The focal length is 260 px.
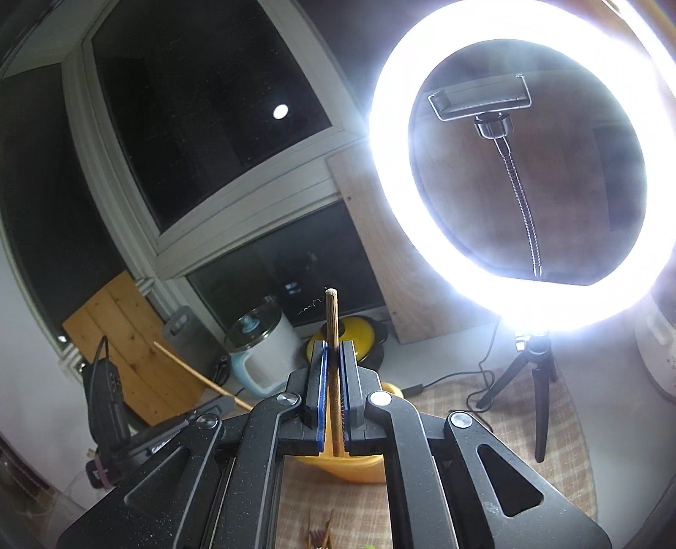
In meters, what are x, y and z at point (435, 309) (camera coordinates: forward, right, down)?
(0.484, 0.201, 0.056)

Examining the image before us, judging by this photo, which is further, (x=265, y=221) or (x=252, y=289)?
(x=252, y=289)

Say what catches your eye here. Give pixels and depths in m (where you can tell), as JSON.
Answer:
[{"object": "yellow container", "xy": [363, 469]}, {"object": "tripod", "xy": [541, 398], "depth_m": 0.199}]

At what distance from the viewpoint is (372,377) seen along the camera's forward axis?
98 millimetres

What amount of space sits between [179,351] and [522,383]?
852 mm

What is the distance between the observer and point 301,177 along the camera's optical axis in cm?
46.3

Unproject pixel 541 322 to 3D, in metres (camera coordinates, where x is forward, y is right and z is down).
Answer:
(0.175, 0.185, 0.037)

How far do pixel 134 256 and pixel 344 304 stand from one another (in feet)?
2.165

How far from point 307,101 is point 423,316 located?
0.479 metres

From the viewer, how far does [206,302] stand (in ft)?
2.611

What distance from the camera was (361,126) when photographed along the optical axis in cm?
40.0

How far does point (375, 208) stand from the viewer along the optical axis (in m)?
0.436

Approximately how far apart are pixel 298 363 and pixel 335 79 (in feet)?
1.977

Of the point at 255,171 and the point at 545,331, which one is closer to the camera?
the point at 545,331

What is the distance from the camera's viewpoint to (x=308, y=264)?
64.0 centimetres

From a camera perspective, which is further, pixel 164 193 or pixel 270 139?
pixel 164 193

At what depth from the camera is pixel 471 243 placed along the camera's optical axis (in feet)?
1.349

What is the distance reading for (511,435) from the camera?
25.7 centimetres
